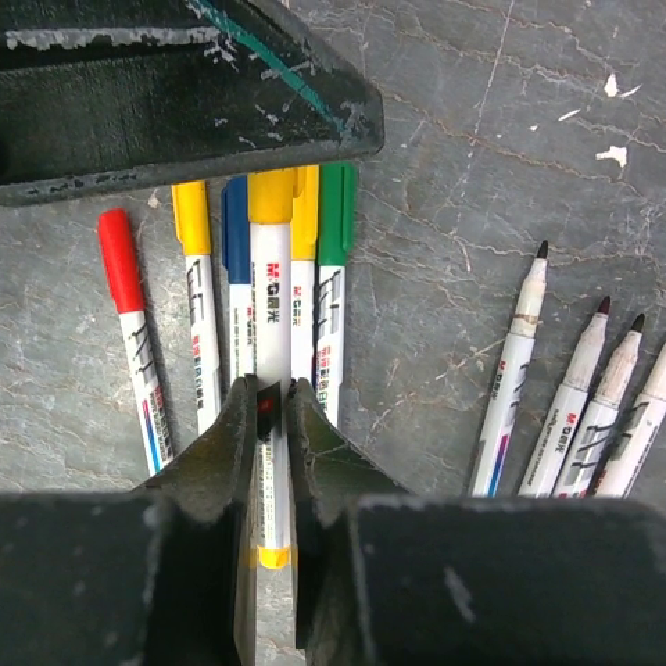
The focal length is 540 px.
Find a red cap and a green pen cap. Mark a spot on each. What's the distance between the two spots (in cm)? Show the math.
Red cap: at (113, 228), depth ≈ 21.6 cm
Green pen cap: at (339, 174), depth ≈ 20.1 cm
Gap in the image plane ≈ 9.0 cm
Depth gap = 21.6 - 20.1 = 1.5 cm
Total distance = √(gap in the image plane² + depth gap²) = √(9.0² + 1.5²) = 9.1 cm
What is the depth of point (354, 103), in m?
0.10
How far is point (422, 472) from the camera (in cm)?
21.5
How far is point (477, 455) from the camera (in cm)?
20.6
